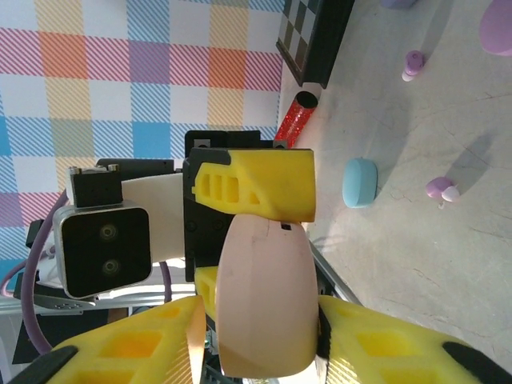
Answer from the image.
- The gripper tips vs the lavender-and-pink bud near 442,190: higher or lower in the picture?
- The gripper tips are lower in the picture.
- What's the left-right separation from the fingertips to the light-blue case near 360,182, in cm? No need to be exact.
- Close to 12 centimetres to the right.
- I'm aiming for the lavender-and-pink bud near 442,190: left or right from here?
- Right, as far as I can tell.
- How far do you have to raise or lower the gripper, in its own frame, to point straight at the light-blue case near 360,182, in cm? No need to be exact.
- In the end effector's frame, the vertical correction needed to align with the light-blue case near 360,182 is 7 centimetres down.
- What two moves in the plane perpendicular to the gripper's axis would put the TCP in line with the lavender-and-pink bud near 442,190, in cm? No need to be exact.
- You'd move 15 centimetres to the right and 4 centimetres down.
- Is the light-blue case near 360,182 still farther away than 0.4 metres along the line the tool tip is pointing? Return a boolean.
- False
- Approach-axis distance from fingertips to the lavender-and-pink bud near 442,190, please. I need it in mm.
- Approx. 166 millimetres.
